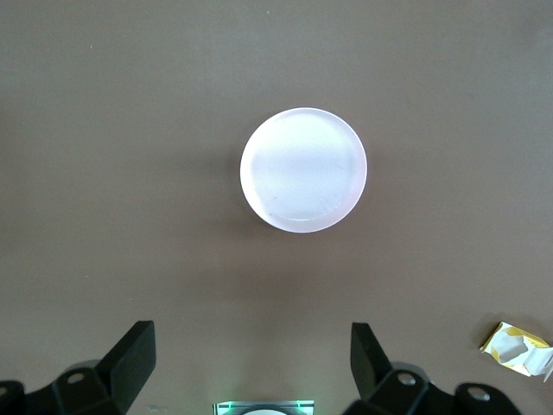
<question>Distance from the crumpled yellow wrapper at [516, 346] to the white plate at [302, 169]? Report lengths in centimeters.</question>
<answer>50.8</answer>
